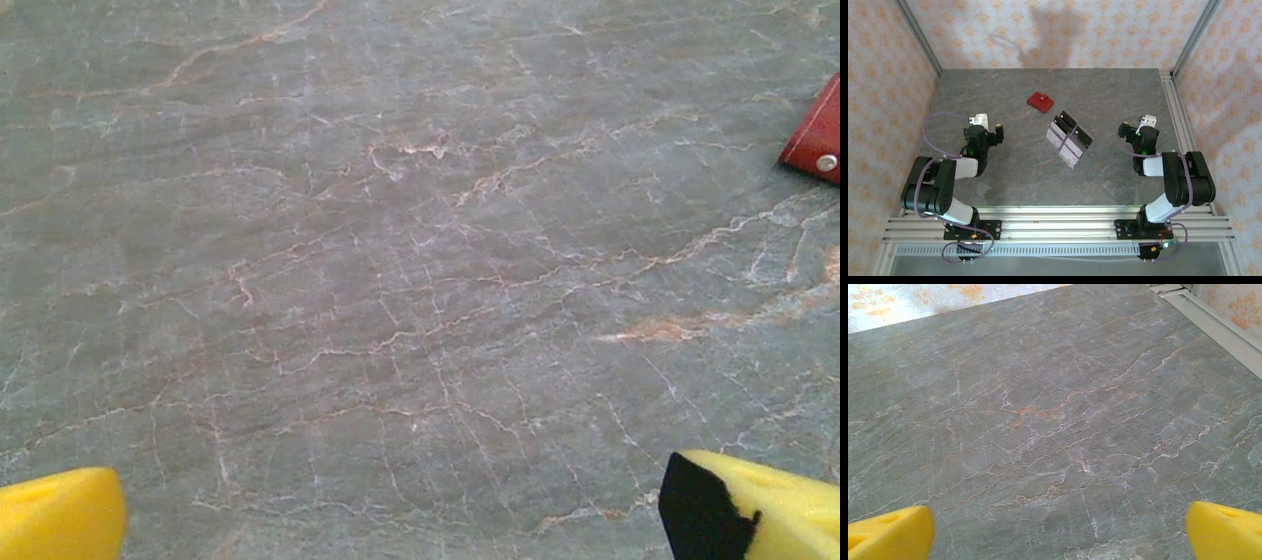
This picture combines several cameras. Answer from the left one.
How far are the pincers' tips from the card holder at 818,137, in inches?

approximately 9.5 in

